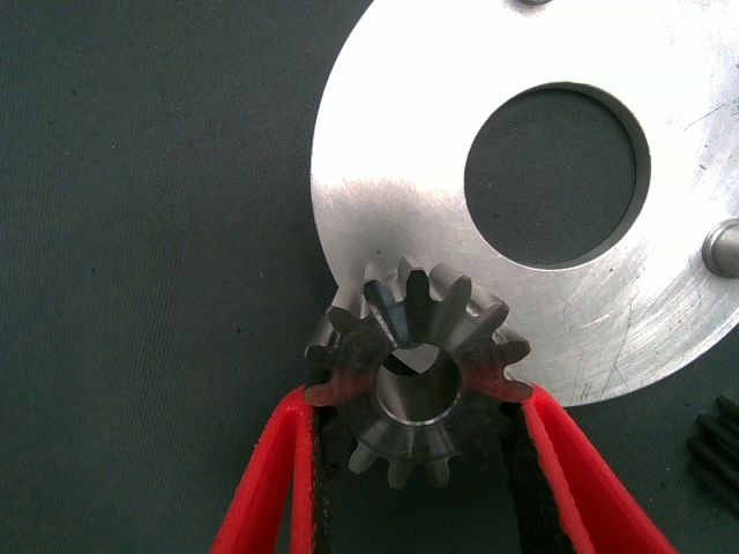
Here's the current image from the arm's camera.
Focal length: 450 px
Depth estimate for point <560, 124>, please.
Approx. 12.9 centimeters.
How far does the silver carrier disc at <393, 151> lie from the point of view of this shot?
Approx. 12.8 centimeters.
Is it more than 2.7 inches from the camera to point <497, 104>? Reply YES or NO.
YES.
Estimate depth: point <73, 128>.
Approx. 13.7 centimeters.
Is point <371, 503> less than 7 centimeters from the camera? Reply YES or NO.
NO.
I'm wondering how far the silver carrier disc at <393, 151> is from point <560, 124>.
Approx. 5.0 centimeters.
